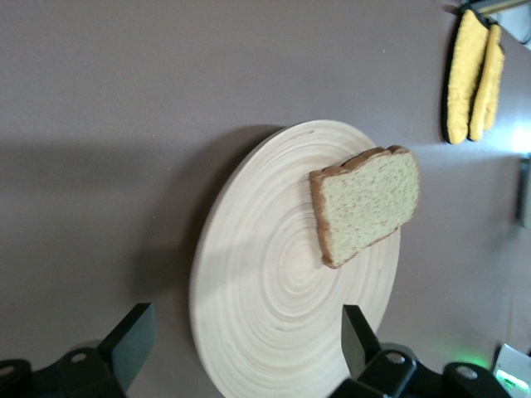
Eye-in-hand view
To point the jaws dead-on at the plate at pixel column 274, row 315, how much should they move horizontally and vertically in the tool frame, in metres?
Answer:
right 0.016 metres, down 0.071 metres
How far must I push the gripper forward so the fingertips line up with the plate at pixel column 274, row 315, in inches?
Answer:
6.5 inches
